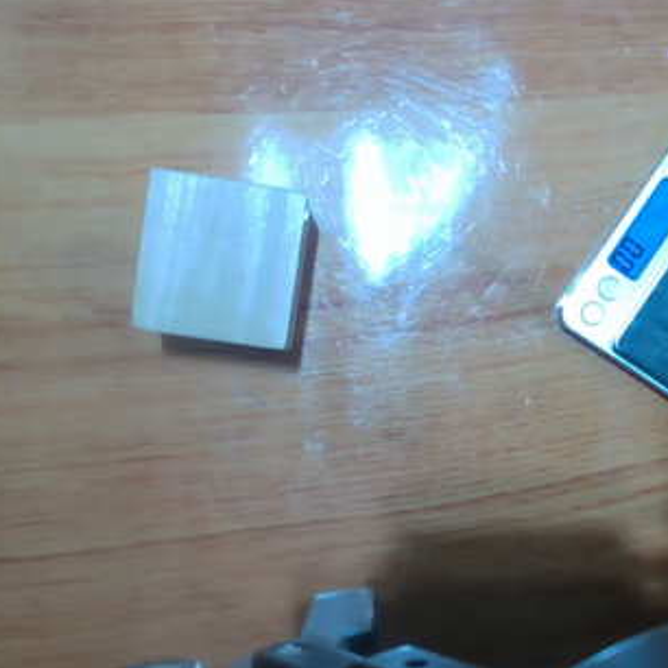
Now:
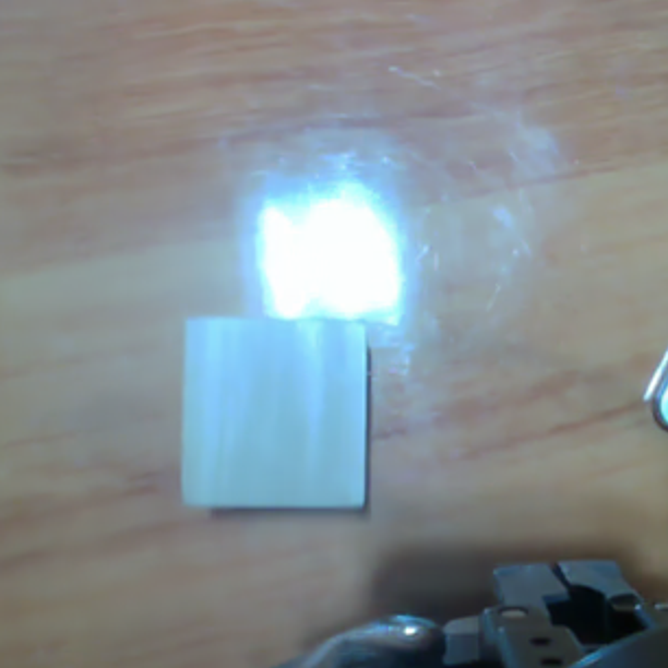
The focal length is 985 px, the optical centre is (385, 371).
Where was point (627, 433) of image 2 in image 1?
[533, 331]
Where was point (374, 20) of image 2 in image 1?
out of view
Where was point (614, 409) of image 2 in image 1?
[525, 309]
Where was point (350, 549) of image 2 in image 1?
[279, 398]
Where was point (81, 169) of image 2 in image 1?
[86, 35]
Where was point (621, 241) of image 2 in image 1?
[552, 161]
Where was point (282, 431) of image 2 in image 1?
[223, 277]
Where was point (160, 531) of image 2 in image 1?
[117, 361]
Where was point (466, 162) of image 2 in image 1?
[425, 73]
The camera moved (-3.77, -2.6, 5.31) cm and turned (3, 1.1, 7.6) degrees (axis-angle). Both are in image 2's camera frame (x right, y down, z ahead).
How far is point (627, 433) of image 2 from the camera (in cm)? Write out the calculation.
In image 1: (533, 331)
Lens distortion: small
With the camera's turn undone = (533, 331) rotated by (-3, -1.1, -7.6) degrees = (510, 365)
Parallax in x = 510 - 627 = -117 px
Pixels from centre = 510 - 385 = 125 px
Depth = (focal length * move right - pixels from centre * move ahead) / parallax = (985 * (-3.77) - 125 * 5.31) / (-117) = (-3713.45 - 663.75) / (-117) = -4377.2 / (-117) = 37.4 cm
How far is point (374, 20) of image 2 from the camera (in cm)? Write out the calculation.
In image 1: out of view, so can't triangulate
Depth: about 37.9 cm
